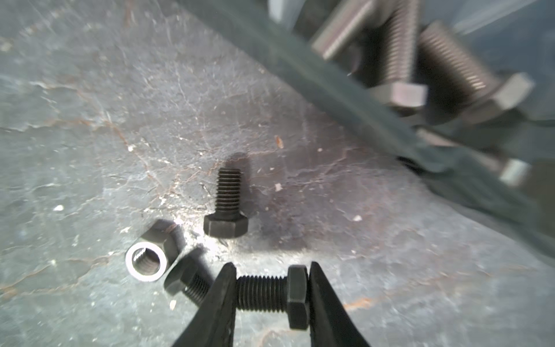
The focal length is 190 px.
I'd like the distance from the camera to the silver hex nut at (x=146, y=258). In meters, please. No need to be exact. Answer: approx. 0.11 m
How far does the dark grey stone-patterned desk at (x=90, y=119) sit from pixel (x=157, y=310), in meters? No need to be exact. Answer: approx. 0.12 m
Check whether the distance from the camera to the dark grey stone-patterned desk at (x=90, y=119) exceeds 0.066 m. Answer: yes
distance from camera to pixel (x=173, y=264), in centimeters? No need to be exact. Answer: approx. 12 cm
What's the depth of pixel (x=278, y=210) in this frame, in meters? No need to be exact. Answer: approx. 0.12 m
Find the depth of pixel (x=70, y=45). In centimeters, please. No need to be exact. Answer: approx. 10 cm
